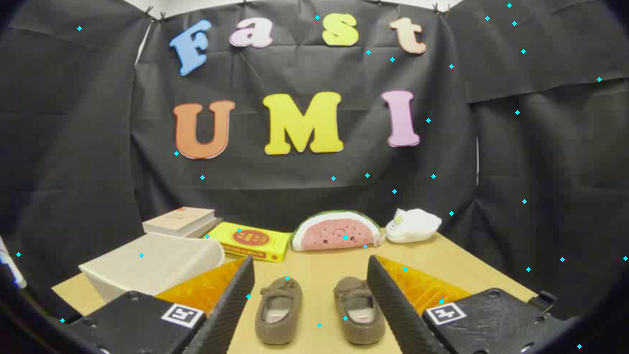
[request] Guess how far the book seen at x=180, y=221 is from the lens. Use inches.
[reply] 27.3
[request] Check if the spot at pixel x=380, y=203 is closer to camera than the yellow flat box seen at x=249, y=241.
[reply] No.
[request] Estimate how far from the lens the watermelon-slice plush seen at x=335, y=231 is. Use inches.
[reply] 28.9
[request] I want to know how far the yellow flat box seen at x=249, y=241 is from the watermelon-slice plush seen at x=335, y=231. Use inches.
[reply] 11.0
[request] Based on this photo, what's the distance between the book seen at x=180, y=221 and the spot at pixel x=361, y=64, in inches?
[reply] 42.8
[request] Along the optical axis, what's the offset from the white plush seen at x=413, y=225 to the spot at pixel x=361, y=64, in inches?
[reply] 10.4
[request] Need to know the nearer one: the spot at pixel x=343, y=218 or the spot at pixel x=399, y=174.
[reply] spot at pixel x=343, y=218
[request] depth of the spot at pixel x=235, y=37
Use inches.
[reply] 36.9
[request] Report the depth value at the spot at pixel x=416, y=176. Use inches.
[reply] 41.2
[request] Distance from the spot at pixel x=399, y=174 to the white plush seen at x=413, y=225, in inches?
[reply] 15.5
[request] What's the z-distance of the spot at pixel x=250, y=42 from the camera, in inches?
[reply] 37.2
